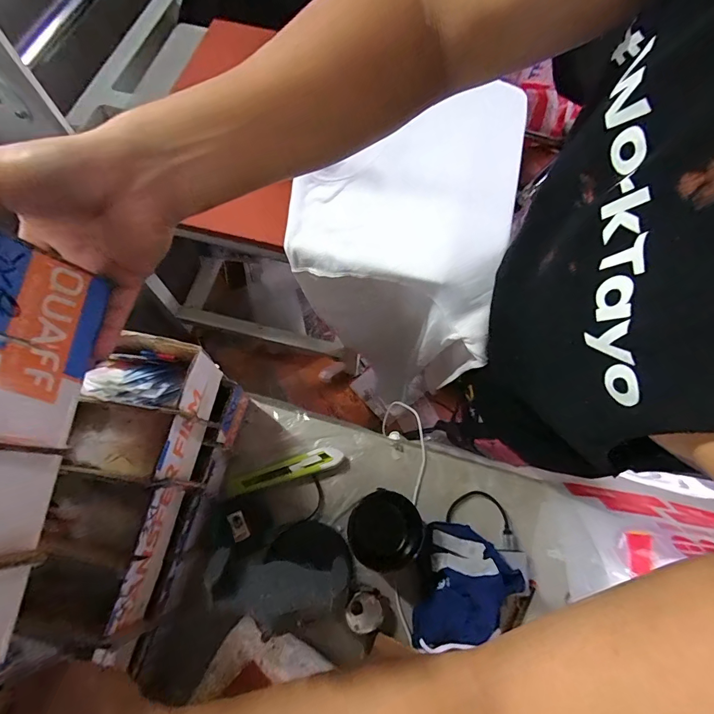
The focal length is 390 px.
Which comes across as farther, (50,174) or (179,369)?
(179,369)

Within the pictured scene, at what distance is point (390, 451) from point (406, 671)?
308 mm

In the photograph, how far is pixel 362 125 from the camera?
0.282 m

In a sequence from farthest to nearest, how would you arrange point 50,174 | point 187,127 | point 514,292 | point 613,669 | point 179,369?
point 179,369, point 514,292, point 187,127, point 50,174, point 613,669

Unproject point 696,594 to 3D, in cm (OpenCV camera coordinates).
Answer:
(13.9, 9.8, 16.2)

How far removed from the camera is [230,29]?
64.7 cm

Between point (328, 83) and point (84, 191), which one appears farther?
point (328, 83)

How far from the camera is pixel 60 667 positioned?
1.031 ft

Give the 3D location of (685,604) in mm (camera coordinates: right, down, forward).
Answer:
(136, 102, 162)

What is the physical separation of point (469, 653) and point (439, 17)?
40.1 cm

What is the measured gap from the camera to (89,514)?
0.400m

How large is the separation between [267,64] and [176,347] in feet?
0.933

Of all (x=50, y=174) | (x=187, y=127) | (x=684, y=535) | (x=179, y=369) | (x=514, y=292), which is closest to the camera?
(x=50, y=174)

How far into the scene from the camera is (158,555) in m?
0.402

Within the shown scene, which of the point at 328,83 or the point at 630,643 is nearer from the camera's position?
the point at 630,643

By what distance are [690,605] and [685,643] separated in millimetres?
15

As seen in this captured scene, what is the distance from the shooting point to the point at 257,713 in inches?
9.58

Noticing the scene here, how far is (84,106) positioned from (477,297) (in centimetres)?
78.8

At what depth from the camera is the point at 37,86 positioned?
1.734ft

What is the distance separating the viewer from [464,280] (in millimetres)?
505

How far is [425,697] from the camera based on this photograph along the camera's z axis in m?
0.225

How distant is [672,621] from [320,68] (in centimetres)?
34.4

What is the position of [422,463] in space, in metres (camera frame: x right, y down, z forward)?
(0.091, 0.146, 0.542)
